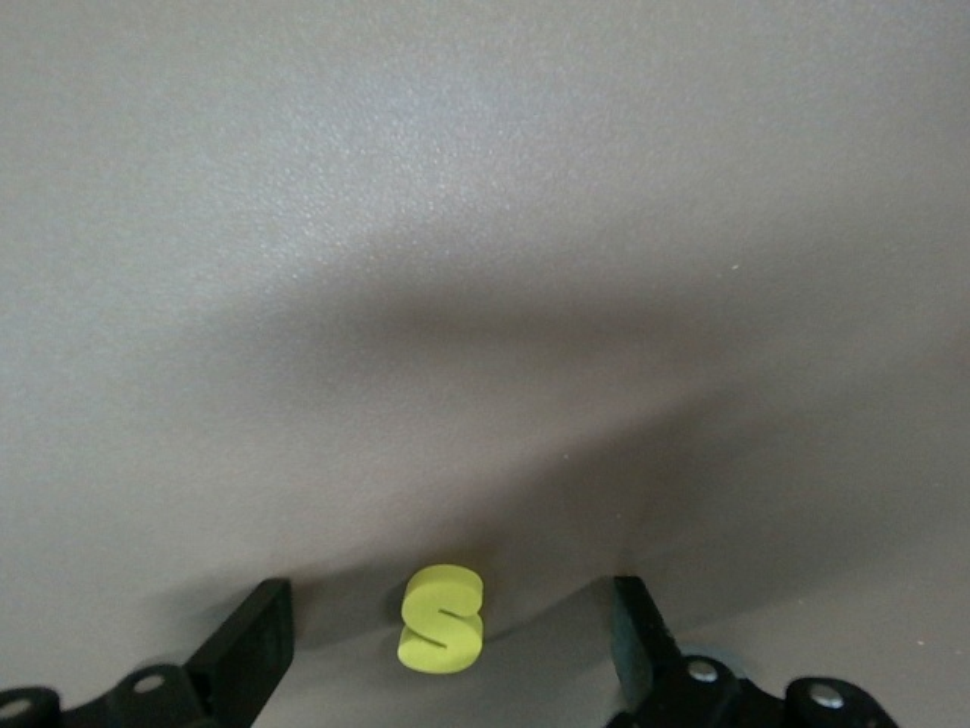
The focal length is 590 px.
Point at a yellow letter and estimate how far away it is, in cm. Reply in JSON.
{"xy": [443, 598], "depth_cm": 13.8}
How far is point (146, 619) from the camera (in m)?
0.142
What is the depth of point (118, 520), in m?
0.138
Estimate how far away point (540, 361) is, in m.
0.135
